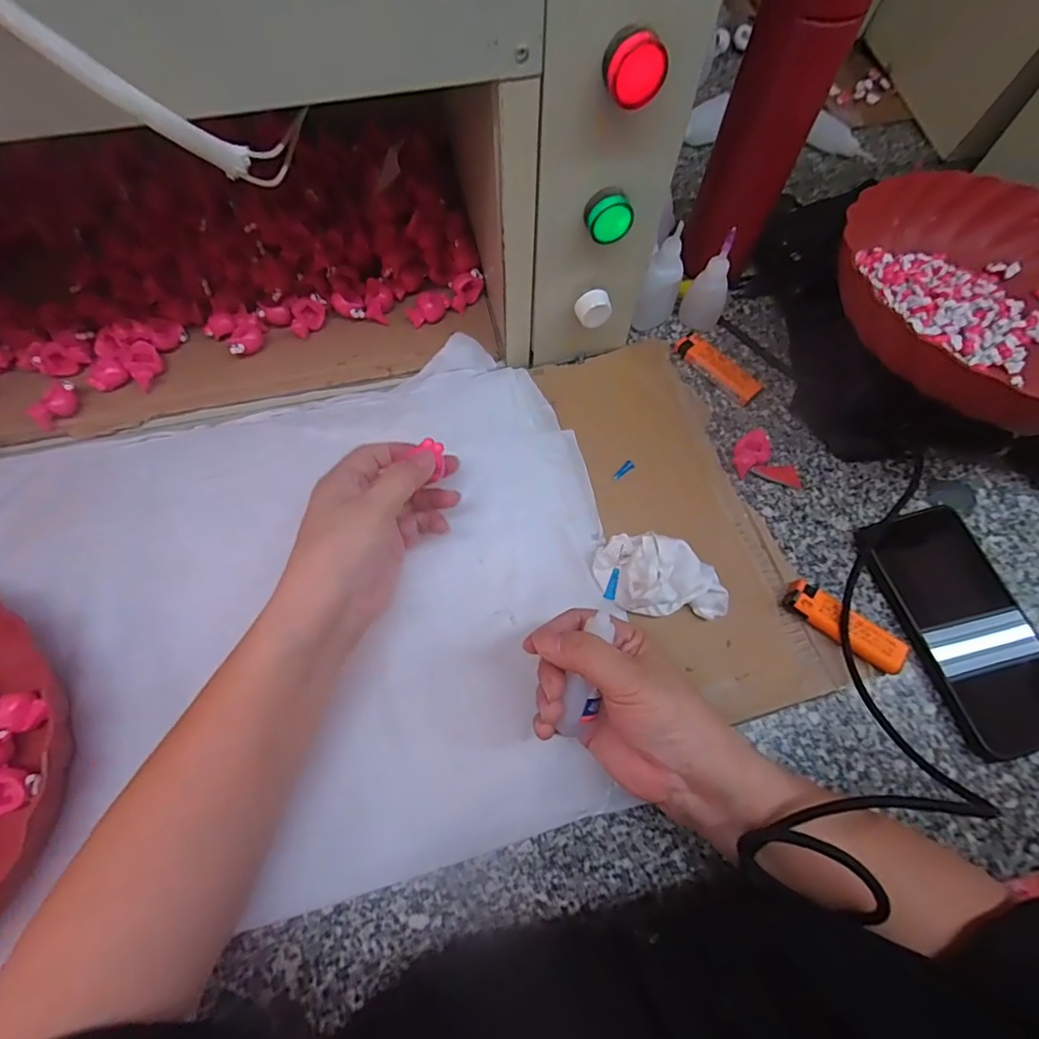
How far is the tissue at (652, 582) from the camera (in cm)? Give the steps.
Endpoints: (592, 572), (719, 578)
Real span ≈ 8.5 cm
Apparent span = √((719 - 592)² + (578 - 572)²) = 127 px
Focal length ≈ 510 px
Depth = focal length · real span / apparent span = 510 · 8.5 / 127 = 34.1 cm
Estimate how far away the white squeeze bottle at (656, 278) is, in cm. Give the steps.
Endpoints: (679, 221), (645, 332)
Real span ≈ 9.9 cm
Apparent span = √((679 - 645)² + (332 - 221)²) = 116 px
Depth = focal length · real span / apparent span = 510 · 9.9 / 116 = 43.5 cm
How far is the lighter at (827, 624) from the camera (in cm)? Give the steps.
Endpoints: (788, 589), (905, 664)
Real span ≈ 9.7 cm
Apparent span = √((905 - 788)² + (664 - 589)²) = 139 px
Depth = focal length · real span / apparent span = 510 · 9.7 / 139 = 35.6 cm
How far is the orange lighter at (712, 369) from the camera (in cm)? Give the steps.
Endpoints: (681, 338), (755, 396)
Real span ≈ 8.3 cm
Apparent span = √((755 - 681)² + (396 - 338)²) = 94 px
Depth = focal length · real span / apparent span = 510 · 8.3 / 94 = 45.0 cm
